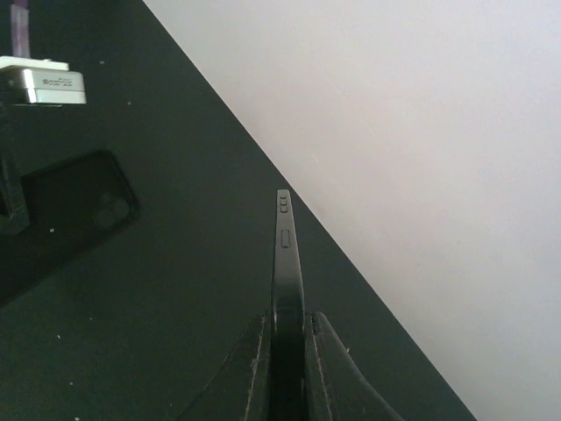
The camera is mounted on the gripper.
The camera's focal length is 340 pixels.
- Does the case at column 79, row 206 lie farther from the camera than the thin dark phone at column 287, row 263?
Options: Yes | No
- Yes
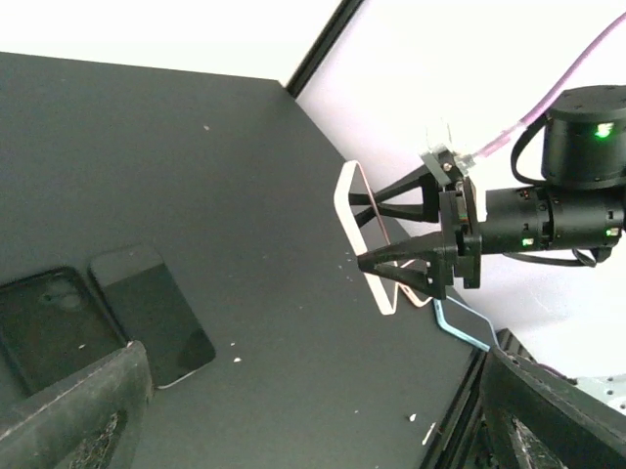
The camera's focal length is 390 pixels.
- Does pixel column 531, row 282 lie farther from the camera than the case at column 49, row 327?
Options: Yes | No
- Yes
